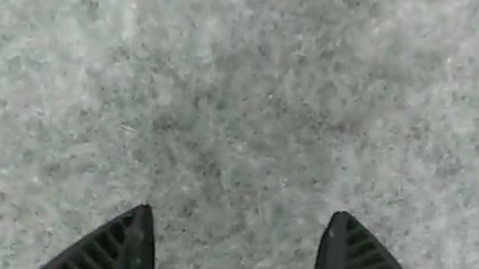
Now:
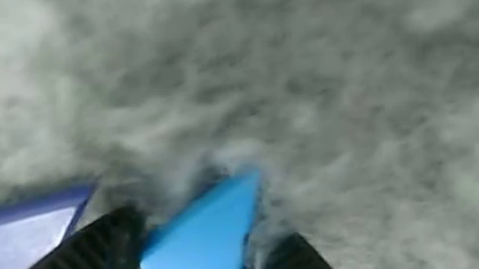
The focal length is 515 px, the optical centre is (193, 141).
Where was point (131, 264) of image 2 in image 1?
on the gripper
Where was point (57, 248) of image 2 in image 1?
on the gripper
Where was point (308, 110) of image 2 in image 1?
out of view
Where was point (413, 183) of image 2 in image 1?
out of view
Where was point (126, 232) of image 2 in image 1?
on the gripper
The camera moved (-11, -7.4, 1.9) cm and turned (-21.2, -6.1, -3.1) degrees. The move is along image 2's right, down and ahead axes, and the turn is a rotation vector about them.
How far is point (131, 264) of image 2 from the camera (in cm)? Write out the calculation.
In image 1: it moves with the camera, so can't triangulate
Estimated depth ≈ 11.4 cm
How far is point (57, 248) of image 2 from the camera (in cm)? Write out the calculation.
In image 1: it moves with the camera, so can't triangulate
Estimated depth ≈ 10.5 cm
